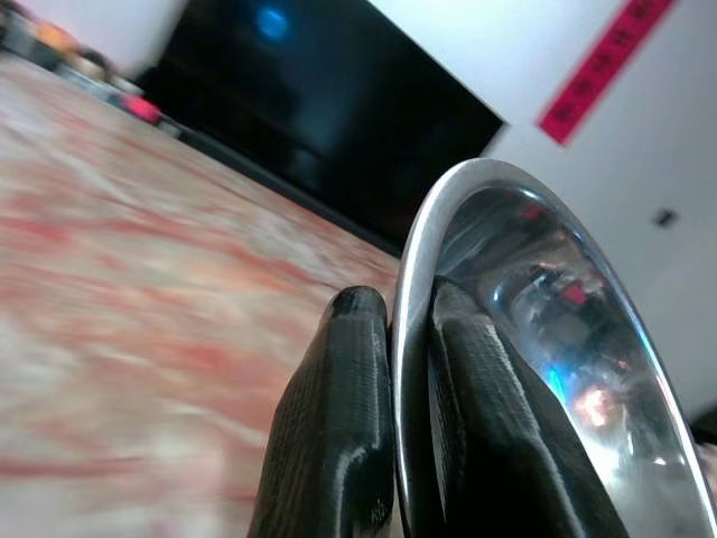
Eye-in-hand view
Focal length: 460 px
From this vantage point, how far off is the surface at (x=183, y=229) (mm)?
530 millimetres

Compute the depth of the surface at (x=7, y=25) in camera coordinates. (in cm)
111.5 centimetres

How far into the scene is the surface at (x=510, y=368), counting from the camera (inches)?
2.6 inches

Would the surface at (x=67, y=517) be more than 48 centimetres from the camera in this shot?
no

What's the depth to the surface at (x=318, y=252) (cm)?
76.5 centimetres

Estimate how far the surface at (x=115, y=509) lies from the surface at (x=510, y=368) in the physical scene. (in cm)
23.5 centimetres

